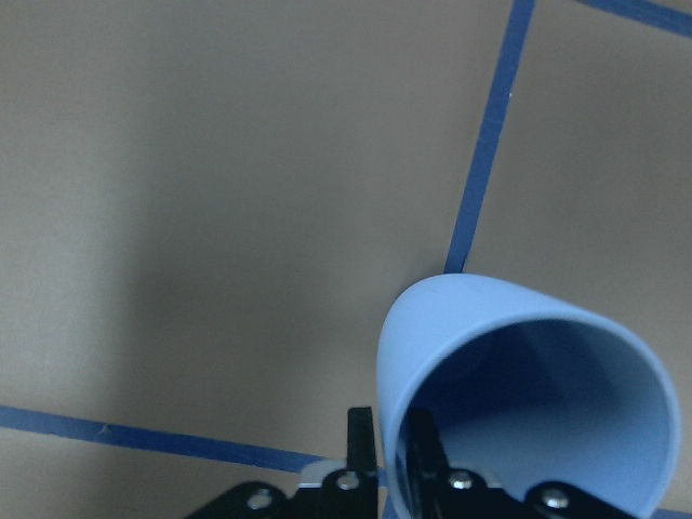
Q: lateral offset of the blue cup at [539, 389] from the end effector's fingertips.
Right: 6.2 cm
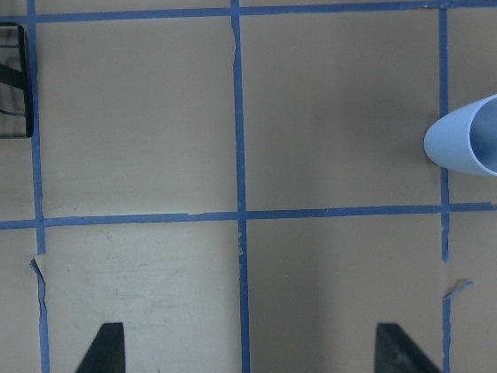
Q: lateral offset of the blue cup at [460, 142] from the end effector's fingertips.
Right: 22.1 cm
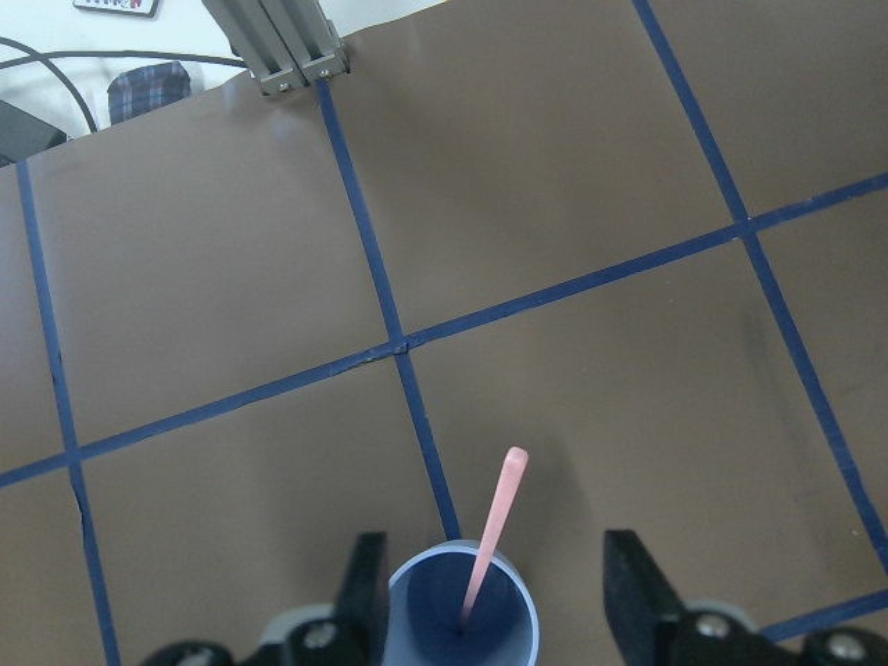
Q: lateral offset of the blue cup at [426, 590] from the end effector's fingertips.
Left: 2.5 cm
